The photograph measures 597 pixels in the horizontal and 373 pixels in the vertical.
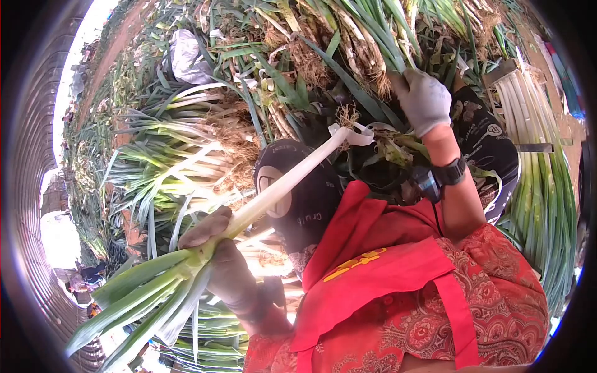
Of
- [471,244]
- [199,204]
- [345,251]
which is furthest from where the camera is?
[199,204]

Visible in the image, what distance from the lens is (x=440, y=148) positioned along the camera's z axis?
0.742 feet

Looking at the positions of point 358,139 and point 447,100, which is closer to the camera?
point 447,100

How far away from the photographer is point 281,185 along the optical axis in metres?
0.263

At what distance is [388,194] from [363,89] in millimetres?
306

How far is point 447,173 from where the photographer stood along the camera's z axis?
0.770 feet

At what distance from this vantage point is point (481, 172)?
0.289m

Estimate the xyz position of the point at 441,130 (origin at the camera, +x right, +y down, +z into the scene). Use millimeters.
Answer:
(201, -78, 217)

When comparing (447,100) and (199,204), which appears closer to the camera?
(447,100)

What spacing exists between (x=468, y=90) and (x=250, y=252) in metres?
1.022

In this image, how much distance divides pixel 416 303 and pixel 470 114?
530mm

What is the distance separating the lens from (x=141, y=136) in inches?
24.72

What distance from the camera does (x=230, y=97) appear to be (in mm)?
698

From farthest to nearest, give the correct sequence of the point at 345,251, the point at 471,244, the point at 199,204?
the point at 199,204, the point at 345,251, the point at 471,244

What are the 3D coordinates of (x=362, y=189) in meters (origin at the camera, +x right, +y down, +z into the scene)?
(0.117, 0.010, 0.366)

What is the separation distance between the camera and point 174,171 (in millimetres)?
631

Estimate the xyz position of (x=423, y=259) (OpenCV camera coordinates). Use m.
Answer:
(0.156, 0.098, 0.197)

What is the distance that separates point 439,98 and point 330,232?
287 millimetres

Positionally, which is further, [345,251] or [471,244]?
[345,251]

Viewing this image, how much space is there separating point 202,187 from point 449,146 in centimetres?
77.5

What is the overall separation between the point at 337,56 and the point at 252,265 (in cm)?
80.3

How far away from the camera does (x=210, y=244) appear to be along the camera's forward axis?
0.622 feet

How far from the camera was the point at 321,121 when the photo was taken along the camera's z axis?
608 millimetres
